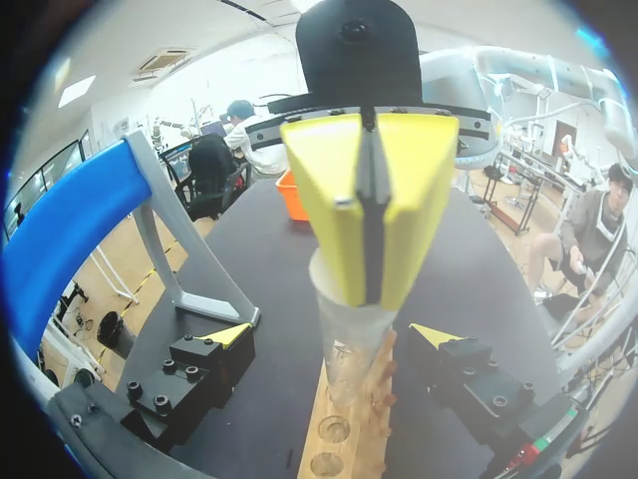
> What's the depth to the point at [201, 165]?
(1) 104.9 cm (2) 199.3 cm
1
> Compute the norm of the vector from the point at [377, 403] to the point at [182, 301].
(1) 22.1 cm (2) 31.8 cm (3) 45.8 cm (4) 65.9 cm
2
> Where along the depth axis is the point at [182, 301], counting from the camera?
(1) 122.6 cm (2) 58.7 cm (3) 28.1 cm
3
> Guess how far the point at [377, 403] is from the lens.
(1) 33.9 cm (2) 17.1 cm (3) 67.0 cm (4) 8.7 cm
2
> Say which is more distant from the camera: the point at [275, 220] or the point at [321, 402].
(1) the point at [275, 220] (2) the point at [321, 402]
1
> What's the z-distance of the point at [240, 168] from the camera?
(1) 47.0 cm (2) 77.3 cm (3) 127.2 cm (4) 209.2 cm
3
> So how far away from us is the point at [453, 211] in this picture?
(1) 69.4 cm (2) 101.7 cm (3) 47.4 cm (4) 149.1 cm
3
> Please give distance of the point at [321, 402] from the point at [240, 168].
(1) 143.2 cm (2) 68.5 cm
1
